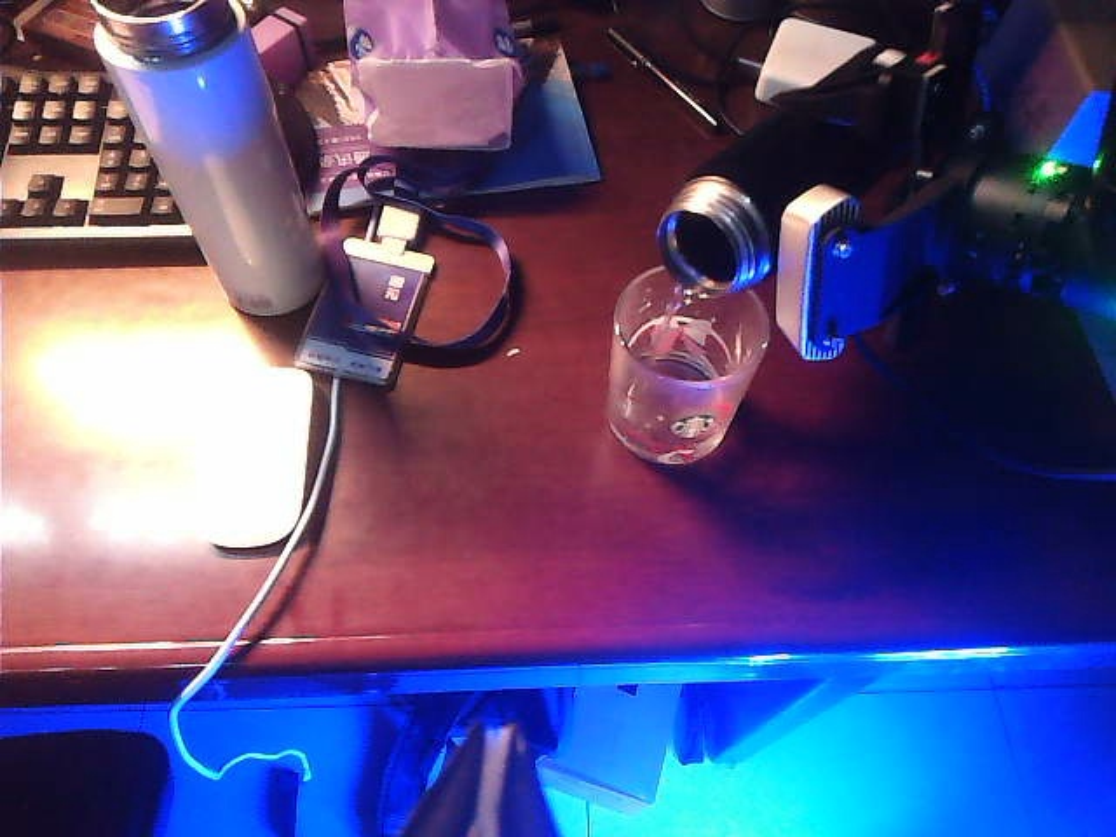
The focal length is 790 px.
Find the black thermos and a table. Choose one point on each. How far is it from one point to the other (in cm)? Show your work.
Black thermos: at (741, 201), depth ≈ 34.3 cm
Table: at (523, 523), depth ≈ 44.2 cm
Gap across the image ≈ 18.3 cm
Depth gap = 44.2 - 34.3 = 9.9 cm
Total distance = √(gap across the image² + depth gap²) = √(18.3² + 9.9²) = 20.8 cm
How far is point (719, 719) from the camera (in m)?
1.050
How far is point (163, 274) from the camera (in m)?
0.519
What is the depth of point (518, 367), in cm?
49.3
